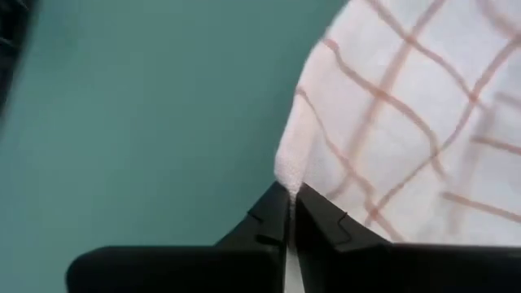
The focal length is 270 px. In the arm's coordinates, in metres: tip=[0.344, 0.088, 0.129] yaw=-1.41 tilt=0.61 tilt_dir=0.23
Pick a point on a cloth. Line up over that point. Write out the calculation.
Cloth: pixel (400, 142)
Going straight down, the gripper lands at: (284, 205)
Gap right in the picture: about 0.084 m
Gap up in the picture: about 0.044 m
Picture right, in the arm's axes = (cos(yaw), sin(yaw)) = (cos(-1.41), sin(-1.41)) = (0.160, -0.987)
Picture up, in the arm's axes = (-sin(yaw), cos(yaw)) = (0.987, 0.160)
Move = gap right * picture right + gap up * picture up = 0.084 * (0.160, -0.987) + 0.044 * (0.987, 0.160) = (0.057, -0.076) m
Target = tip + move = (0.344, 0.088) + (0.057, -0.076) = (0.401, 0.012) m
Length of the move = sqrt(0.057^2 + (-0.076)^2) = 0.095 m
Lined up before moving (within 0.02 m)? 0.095 >= 0.02, so no
